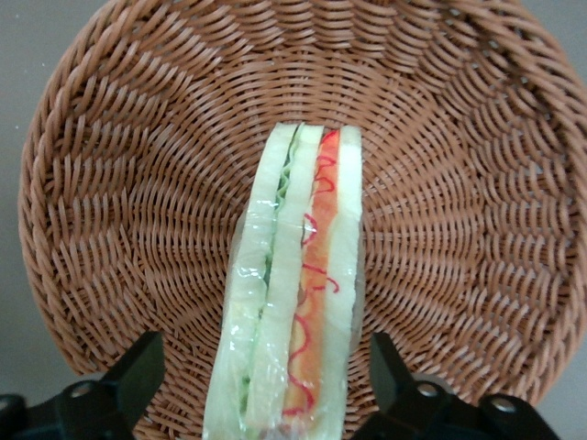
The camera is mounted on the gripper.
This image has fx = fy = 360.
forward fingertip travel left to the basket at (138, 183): 0.068 m.
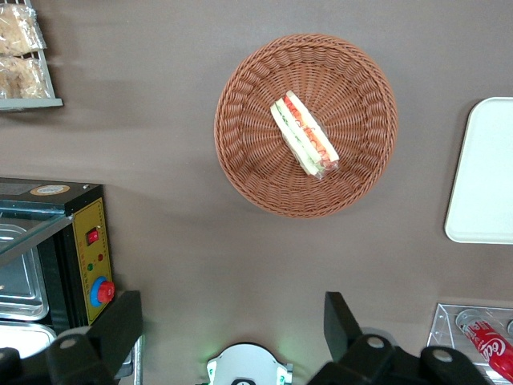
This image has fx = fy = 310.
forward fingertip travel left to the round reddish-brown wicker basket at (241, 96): 0.386 m.
